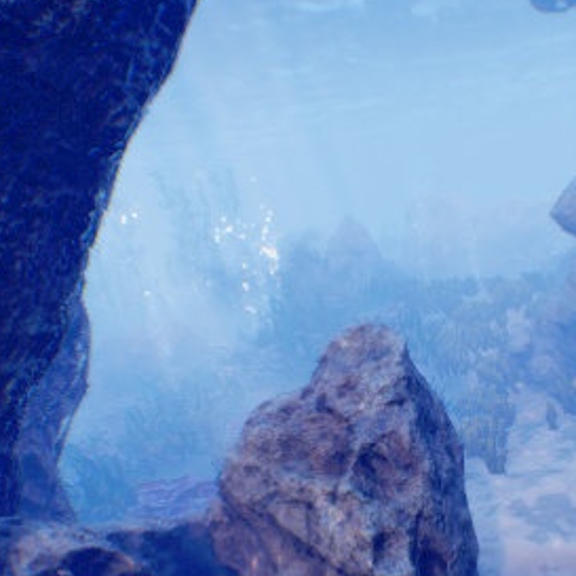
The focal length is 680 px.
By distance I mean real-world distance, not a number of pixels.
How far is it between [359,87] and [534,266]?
22389mm

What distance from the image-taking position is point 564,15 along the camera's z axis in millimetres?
34969

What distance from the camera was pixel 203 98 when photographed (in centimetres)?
4466

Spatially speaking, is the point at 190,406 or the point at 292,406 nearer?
the point at 292,406

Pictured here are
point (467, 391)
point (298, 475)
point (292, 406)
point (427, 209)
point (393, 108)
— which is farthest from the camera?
point (393, 108)

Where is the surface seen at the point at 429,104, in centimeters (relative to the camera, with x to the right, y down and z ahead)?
(1190, -1440, 5755)

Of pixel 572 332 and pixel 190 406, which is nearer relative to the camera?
pixel 572 332

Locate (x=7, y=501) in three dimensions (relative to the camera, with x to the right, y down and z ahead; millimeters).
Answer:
(-2162, 1729, 5661)

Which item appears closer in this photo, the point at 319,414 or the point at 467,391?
the point at 319,414

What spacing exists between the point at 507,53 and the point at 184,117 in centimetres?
2129

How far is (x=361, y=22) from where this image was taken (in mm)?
32471

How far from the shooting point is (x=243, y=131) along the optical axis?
59650 mm

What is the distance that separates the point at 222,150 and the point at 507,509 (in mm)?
62727

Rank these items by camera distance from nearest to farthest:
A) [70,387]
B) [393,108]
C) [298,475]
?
[298,475], [70,387], [393,108]

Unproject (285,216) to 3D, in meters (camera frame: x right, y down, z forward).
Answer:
(0.43, -6.50, 71.28)

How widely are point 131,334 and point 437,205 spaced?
18566mm

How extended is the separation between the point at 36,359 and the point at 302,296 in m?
18.6

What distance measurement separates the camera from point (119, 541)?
5.81 meters

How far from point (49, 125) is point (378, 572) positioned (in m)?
3.51

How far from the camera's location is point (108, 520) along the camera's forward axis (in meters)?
6.23

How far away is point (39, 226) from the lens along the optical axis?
489 centimetres

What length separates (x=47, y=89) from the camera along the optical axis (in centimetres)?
460

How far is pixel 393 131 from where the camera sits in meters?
72.2
